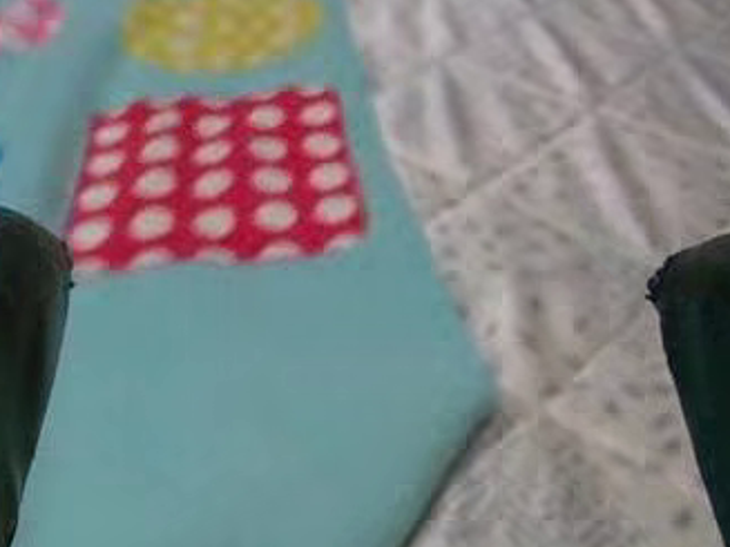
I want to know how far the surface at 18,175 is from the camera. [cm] Roughly 42.6 centimeters
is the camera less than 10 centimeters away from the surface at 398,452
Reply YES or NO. NO
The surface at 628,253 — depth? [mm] Roughly 401 millimeters
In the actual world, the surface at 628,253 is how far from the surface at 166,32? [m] Roughly 0.325 meters
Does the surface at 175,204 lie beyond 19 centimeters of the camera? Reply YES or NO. YES
